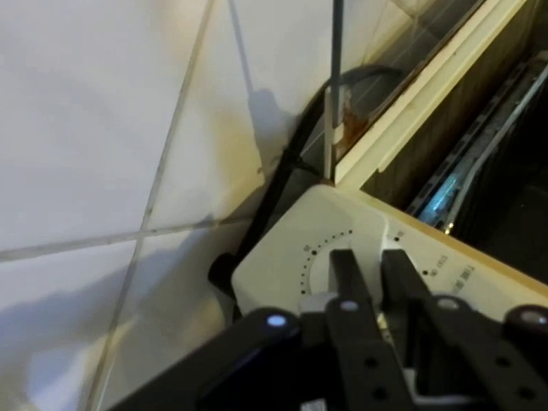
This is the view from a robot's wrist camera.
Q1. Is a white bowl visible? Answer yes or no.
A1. No

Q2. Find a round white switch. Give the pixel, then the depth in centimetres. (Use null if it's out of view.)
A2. <368, 241>, 19.2 centimetres

